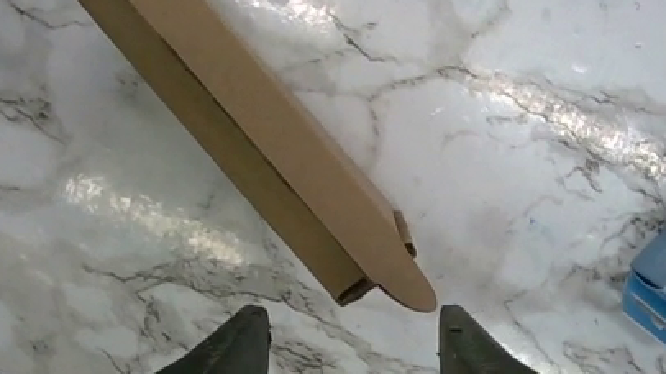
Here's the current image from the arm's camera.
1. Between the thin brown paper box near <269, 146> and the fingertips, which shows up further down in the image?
In the image, the fingertips appear further down.
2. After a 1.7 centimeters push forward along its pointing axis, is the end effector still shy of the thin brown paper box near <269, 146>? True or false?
True.
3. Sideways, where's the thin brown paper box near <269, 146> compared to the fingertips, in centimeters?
Probably 2.1 centimeters left.
